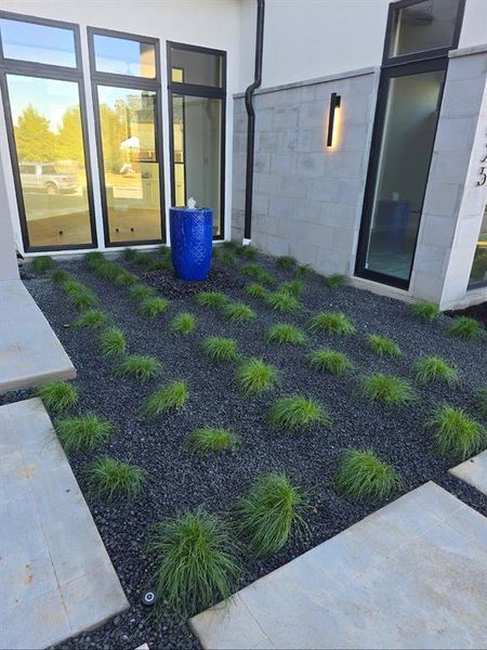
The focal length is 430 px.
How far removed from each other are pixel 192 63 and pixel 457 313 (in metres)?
5.07

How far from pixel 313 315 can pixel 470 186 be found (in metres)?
1.85

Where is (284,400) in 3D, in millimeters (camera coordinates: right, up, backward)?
(246, -456, -2582)

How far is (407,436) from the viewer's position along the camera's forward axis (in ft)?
7.90

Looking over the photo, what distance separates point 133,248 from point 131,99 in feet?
6.71

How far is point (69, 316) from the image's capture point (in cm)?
390

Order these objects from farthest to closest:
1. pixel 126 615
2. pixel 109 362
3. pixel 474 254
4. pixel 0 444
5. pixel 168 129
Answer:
pixel 168 129, pixel 474 254, pixel 109 362, pixel 0 444, pixel 126 615

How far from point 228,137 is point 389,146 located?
2988 mm

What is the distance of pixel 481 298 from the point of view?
4695mm

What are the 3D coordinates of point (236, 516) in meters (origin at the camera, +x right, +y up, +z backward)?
(-0.03, -0.81, -1.81)

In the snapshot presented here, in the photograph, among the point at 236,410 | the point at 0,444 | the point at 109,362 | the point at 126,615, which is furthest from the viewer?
the point at 109,362

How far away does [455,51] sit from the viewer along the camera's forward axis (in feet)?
12.2

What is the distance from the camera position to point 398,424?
2.51 m

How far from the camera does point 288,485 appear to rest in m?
1.93

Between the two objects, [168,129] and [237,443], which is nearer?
[237,443]

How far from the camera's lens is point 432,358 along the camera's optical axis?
328 centimetres

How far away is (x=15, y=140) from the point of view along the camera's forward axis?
524cm

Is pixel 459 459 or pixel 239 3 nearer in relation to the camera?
pixel 459 459

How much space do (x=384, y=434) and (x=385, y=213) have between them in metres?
3.26

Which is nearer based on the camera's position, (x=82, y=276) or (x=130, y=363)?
(x=130, y=363)

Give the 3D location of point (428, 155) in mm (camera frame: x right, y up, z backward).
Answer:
(1876, 1722, -4332)

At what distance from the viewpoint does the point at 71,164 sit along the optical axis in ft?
18.7

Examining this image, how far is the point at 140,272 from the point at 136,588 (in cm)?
440
